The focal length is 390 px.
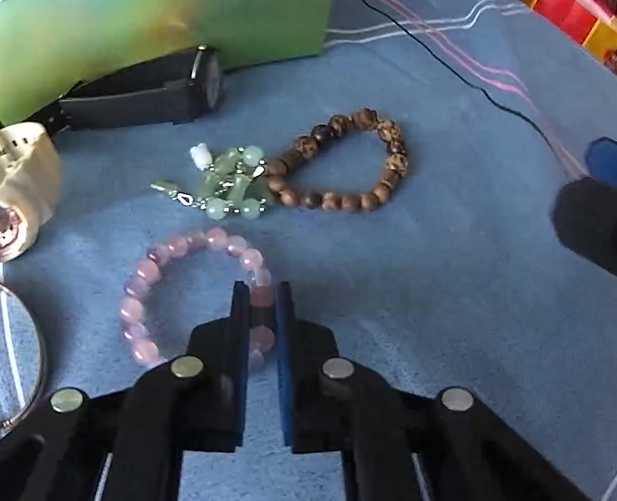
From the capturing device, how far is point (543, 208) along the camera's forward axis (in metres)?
0.180

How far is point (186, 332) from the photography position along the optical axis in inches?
4.81

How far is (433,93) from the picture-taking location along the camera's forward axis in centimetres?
21.8

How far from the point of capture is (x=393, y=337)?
135 mm

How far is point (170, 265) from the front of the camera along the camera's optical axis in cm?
13.3

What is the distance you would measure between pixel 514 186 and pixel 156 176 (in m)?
0.178

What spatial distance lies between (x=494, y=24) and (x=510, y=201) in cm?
21.4

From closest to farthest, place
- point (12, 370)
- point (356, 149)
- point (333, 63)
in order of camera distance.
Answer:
1. point (12, 370)
2. point (356, 149)
3. point (333, 63)

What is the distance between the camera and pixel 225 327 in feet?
0.325

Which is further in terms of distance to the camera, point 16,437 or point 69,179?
point 69,179

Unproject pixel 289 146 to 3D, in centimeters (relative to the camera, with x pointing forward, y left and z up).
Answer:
(17.3, 0.8, 4.7)

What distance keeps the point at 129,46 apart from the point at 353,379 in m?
0.168

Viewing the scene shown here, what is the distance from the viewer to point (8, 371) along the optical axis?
9.9cm

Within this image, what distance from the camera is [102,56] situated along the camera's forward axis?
146 mm

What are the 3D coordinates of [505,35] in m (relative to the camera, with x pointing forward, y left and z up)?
(0.278, -0.186, 0.182)

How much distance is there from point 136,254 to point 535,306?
167mm

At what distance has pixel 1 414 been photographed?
91mm

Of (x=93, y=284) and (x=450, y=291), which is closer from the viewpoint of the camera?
(x=93, y=284)

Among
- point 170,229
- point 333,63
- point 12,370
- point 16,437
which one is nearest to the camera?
point 16,437

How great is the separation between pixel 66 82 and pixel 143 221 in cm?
8.4

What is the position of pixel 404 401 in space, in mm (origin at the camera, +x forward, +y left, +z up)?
(81, -22, -34)

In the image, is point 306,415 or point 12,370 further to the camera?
point 12,370
